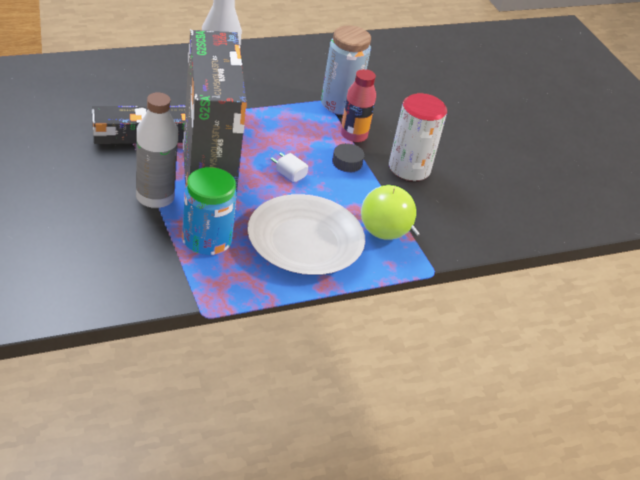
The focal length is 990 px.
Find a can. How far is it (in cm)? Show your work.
Location: (417, 136)
Edges: (407, 179), (427, 95)
Span in pixels = sqrt((427 - 407)^2 + (179 - 95)^2) = 86 px
Actual span ≈ 13.0 cm
Depth = focal length * actual span / span in pixels = 990 * 13.0 / 86 = 149.7 cm
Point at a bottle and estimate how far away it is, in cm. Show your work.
Location: (359, 107)
Edges: (352, 140), (366, 69)
Span in pixels = sqrt((366 - 352)^2 + (140 - 69)^2) = 72 px
Actual span ≈ 11.6 cm
Depth = focal length * actual span / span in pixels = 990 * 11.6 / 72 = 159.5 cm
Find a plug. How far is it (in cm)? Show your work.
Location: (291, 167)
Edges: (280, 159), (304, 176)
Span in pixels = sqrt((304 - 280)^2 + (176 - 159)^2) = 29 px
Actual span ≈ 4.5 cm
Depth = focal length * actual span / span in pixels = 990 * 4.5 / 29 = 153.6 cm
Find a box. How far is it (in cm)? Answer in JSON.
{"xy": [214, 103], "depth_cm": 125.6}
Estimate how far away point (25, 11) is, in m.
2.519
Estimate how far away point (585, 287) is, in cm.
268.2
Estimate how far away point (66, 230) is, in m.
1.343
